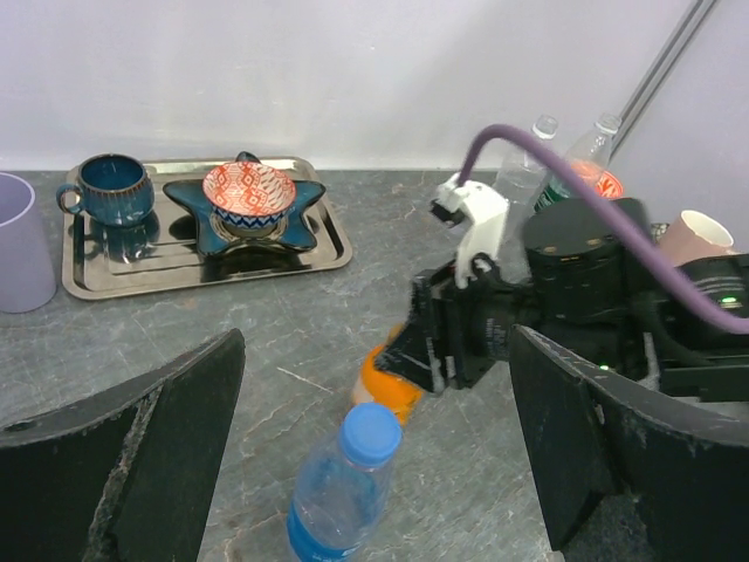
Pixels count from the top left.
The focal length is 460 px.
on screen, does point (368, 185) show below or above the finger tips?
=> Above.
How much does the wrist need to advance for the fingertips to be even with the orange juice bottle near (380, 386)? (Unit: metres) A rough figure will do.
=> 0.11 metres.
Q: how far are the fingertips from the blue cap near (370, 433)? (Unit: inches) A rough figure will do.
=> 4 inches.
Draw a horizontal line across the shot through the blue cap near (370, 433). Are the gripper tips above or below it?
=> Above.
